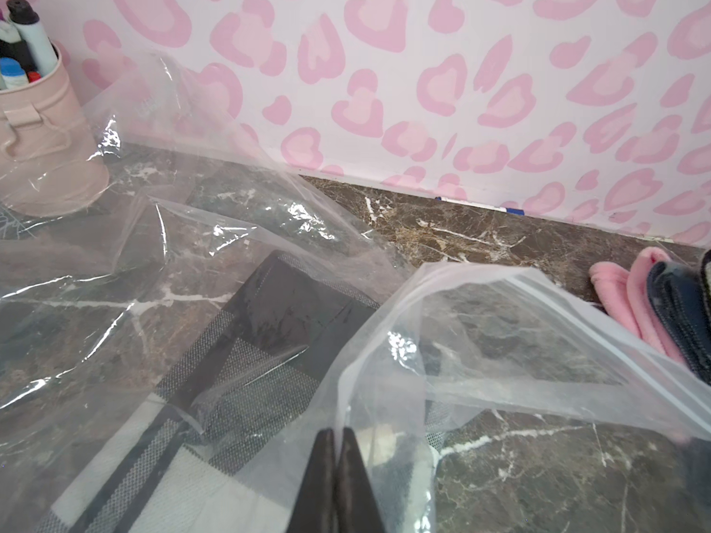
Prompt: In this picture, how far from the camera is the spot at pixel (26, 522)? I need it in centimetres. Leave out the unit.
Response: 18.0

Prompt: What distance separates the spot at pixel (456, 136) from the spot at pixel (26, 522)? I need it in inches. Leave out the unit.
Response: 20.0

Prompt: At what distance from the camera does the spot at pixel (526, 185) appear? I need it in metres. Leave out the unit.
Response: 0.490

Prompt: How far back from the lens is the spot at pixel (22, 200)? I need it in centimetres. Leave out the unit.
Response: 26.3

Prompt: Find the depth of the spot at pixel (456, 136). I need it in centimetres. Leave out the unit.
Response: 42.2

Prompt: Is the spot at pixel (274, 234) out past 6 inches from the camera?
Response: yes

